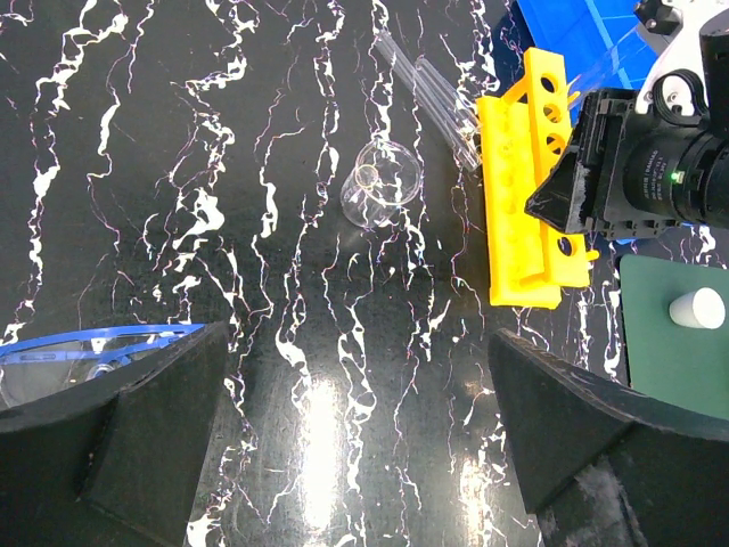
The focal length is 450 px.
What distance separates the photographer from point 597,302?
0.49 metres

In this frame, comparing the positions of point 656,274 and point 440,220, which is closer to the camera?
point 440,220

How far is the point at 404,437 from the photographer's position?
1.292 ft

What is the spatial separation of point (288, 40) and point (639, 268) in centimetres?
46.6

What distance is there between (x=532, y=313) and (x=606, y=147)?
0.21 meters

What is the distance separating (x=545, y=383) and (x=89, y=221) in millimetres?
370

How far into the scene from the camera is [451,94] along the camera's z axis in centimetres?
49.3

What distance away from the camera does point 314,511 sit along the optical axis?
358 mm

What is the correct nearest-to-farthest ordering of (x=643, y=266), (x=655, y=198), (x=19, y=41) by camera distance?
(x=655, y=198) < (x=19, y=41) < (x=643, y=266)

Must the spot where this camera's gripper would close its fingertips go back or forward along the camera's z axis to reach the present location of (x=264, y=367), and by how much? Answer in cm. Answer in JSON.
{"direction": "forward", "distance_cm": 22.2}

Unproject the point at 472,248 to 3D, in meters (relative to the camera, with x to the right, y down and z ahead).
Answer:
(0.109, -0.030, 0.457)

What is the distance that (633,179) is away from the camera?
28.7 centimetres

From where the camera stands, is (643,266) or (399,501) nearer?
(399,501)

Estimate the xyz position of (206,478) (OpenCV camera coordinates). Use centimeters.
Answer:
(-12.3, 15.4, 34.0)

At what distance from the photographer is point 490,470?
1.348ft

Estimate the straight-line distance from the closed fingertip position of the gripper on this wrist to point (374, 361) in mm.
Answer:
257

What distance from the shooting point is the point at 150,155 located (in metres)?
0.38

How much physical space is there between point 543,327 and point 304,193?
0.28m

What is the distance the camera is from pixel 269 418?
1.190 ft

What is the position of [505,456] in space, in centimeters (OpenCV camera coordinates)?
(13.2, 16.9, 41.8)

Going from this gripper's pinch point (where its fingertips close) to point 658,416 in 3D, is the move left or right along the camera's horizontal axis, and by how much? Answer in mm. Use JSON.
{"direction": "right", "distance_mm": 52}

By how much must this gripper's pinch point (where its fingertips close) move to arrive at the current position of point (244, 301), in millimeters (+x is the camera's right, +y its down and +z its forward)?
(-101, 1, 228)

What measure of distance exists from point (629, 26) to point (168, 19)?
528mm

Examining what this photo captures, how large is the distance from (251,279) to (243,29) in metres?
0.25

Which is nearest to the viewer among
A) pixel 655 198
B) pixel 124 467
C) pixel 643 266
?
pixel 124 467

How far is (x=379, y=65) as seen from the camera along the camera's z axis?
472mm

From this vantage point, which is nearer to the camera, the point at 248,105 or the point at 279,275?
the point at 279,275
